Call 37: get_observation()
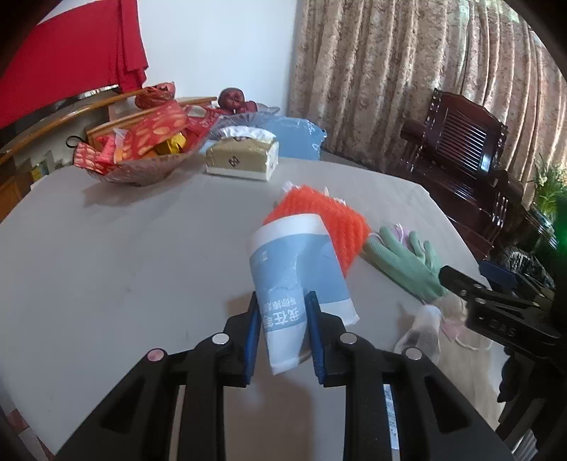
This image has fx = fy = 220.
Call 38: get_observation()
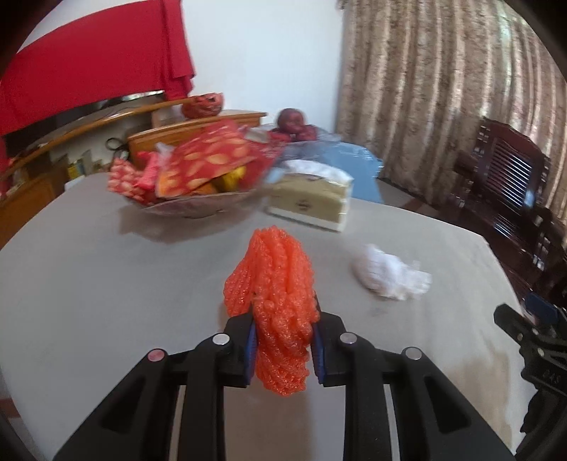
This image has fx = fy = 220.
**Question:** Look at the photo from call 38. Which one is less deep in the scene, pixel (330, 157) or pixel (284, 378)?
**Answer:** Pretty sure it's pixel (284, 378).

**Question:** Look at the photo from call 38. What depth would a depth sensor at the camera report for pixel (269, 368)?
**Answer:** About 91 millimeters.

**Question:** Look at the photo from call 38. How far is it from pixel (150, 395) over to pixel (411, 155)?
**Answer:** About 2152 millimeters apart.

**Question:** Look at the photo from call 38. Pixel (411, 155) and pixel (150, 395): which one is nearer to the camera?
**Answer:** Pixel (150, 395), it seems.

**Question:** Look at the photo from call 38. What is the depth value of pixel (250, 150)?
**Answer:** Depth: 272 millimeters.

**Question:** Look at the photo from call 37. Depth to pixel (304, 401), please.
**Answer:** About 128 millimeters.

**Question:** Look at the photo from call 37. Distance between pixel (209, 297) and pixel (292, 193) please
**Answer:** About 140 millimeters apart.

